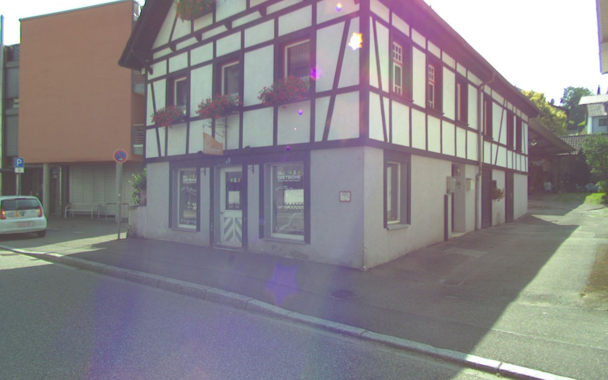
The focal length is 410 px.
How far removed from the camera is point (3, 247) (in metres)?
11.7

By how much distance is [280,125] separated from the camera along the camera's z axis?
8953 millimetres

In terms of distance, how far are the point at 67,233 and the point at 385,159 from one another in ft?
43.4

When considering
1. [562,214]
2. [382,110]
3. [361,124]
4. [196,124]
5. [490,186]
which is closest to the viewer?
[361,124]

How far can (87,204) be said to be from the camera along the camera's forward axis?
22.7 meters

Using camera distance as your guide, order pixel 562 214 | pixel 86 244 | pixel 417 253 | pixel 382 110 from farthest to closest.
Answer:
1. pixel 562 214
2. pixel 86 244
3. pixel 417 253
4. pixel 382 110

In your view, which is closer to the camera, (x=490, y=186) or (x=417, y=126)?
(x=417, y=126)

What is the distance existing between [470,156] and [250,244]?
24.7ft

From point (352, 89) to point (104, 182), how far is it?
19.0m

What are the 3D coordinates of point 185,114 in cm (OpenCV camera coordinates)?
(-332, -205, 1128)

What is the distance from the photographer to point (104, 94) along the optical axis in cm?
1939

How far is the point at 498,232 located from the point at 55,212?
75.1ft

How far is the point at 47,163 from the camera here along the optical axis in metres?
20.2

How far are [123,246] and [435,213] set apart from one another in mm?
8387

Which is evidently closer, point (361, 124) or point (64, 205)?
point (361, 124)

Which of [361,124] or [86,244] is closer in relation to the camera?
[361,124]

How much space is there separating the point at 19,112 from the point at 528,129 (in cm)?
2590

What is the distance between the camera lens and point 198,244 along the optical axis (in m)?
10.7

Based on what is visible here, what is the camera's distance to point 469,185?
506 inches

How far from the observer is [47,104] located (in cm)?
2031

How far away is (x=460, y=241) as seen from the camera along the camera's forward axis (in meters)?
11.5

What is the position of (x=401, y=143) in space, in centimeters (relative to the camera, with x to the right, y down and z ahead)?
(207, -97, 899)

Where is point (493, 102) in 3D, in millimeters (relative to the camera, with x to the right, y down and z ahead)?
(6771, -3039, 15365)
